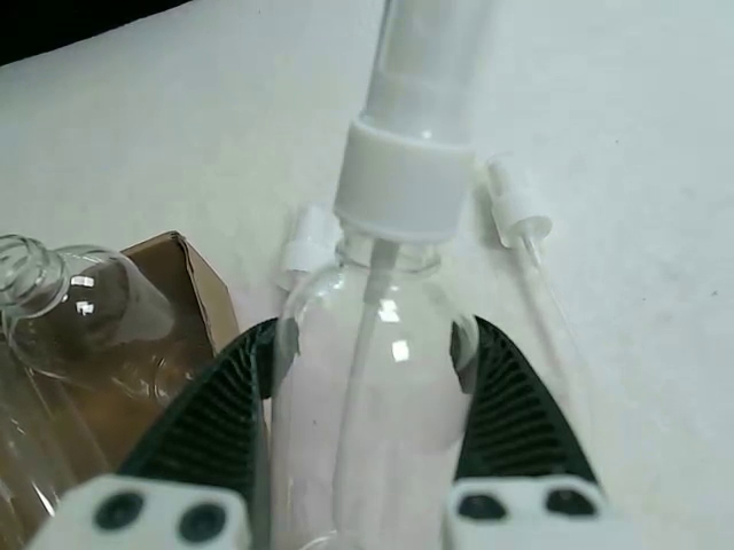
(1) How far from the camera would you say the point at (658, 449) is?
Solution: 7.7 in
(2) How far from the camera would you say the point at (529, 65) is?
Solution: 12.2 in
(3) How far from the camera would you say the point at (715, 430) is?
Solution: 7.7 in
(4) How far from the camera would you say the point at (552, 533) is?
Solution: 2.8 in
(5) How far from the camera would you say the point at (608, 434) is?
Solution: 7.9 in
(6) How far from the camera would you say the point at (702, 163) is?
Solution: 10.1 in
